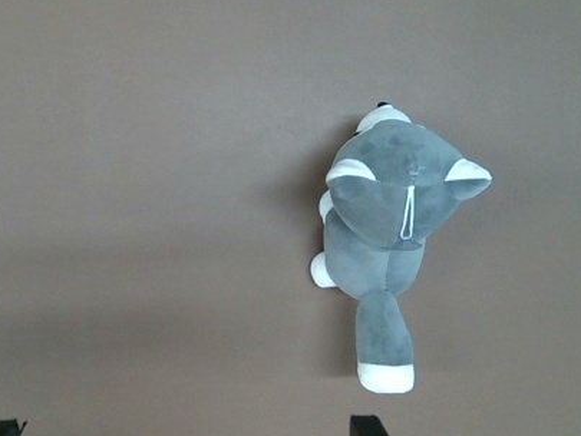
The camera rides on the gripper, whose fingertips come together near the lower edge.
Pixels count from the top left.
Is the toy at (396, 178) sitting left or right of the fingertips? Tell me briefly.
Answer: I'm going with right.
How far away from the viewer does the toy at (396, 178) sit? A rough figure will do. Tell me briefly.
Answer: It's about 18 in away.
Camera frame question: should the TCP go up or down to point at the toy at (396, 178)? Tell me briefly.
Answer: Shift up, then it points at the toy at (396, 178).
